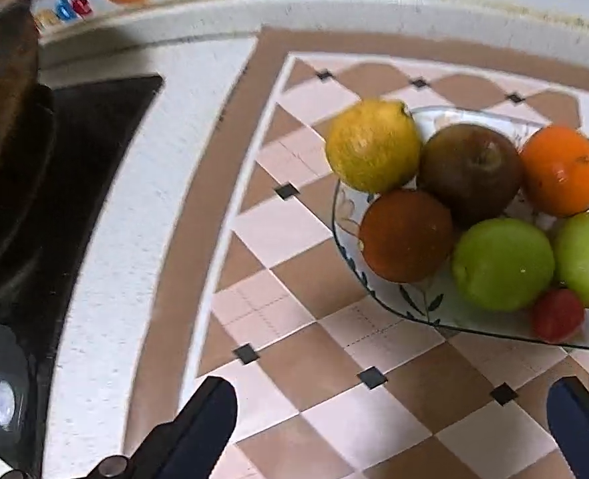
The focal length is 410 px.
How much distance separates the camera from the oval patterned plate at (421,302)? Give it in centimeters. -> The camera is 23.2 cm from the oval patterned plate at (421,302).
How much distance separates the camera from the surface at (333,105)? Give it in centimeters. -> The camera is 32.7 cm from the surface at (333,105).
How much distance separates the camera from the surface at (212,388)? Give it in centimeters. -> The camera is 10.5 cm from the surface at (212,388).
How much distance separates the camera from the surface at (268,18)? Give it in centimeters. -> The camera is 36.8 cm from the surface at (268,18).
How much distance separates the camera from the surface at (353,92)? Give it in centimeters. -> The camera is 32.9 cm from the surface at (353,92).
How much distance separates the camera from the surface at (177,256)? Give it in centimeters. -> The camera is 30.4 cm from the surface at (177,256).
